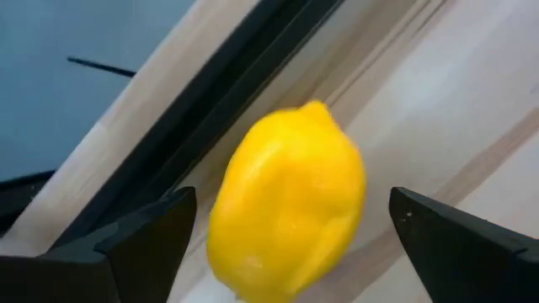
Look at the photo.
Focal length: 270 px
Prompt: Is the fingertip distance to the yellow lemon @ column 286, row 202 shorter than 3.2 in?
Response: Yes.

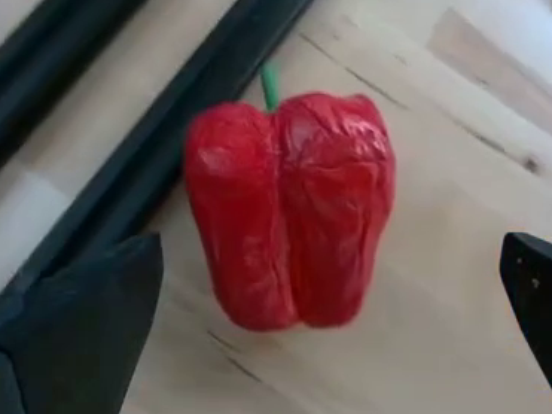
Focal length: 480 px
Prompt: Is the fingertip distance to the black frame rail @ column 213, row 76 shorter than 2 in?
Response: No.

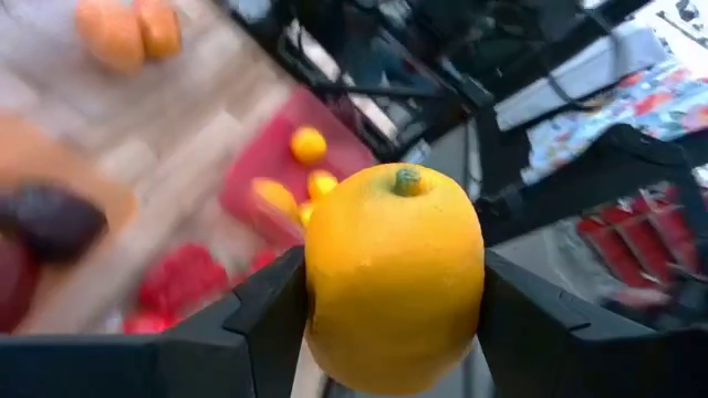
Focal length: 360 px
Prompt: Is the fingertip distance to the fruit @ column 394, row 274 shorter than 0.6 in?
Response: No.

